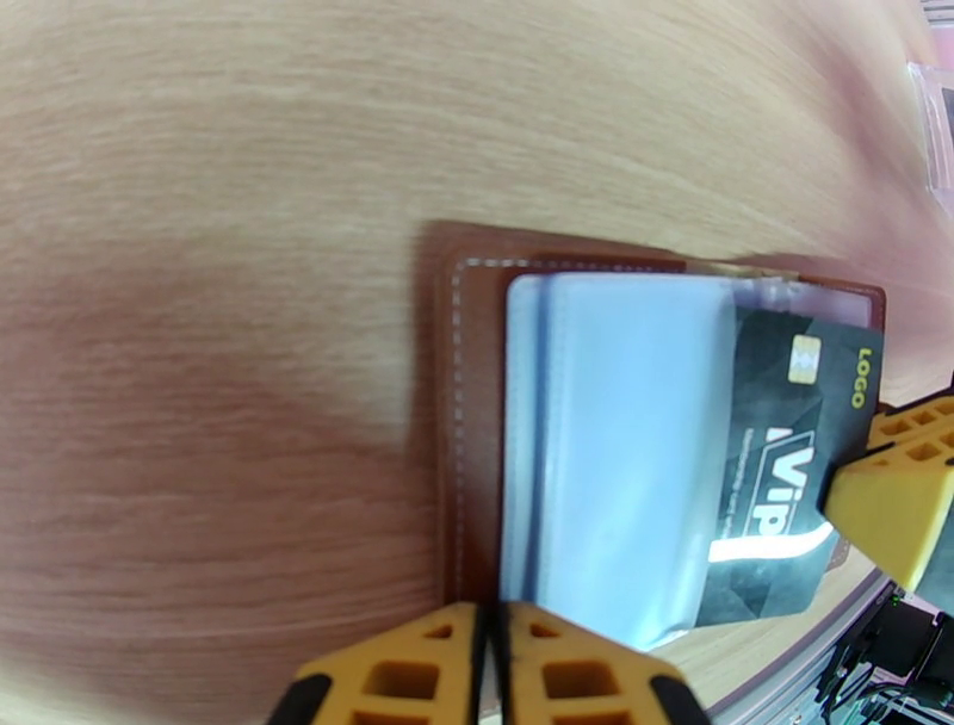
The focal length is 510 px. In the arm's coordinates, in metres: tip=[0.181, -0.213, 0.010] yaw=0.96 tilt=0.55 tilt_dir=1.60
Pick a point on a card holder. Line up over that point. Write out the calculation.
Card holder: pixel (484, 258)
Going straight down, the gripper lands at: (483, 603)
Offset right in the image ~ -0.002 m
Offset up in the image ~ 0.067 m
Image right, in the arm's axes = (cos(yaw), sin(yaw)) = (cos(0.96), sin(0.96)) = (0.574, 0.819)
Image up, in the arm's axes = (-sin(yaw), cos(yaw)) = (-0.819, 0.574)
Move = offset right * image right + offset up * image up = -0.002 * (0.574, 0.819) + 0.067 * (-0.819, 0.574) = (-0.056, 0.037) m
Target = tip + move = (0.181, -0.213) + (-0.056, 0.037) = (0.125, -0.176) m
Distance to move = sqrt((-0.056)**2 + 0.037**2) = 0.067 m
Already lined up (within 0.02 m)? 0.067 >= 0.02, so no
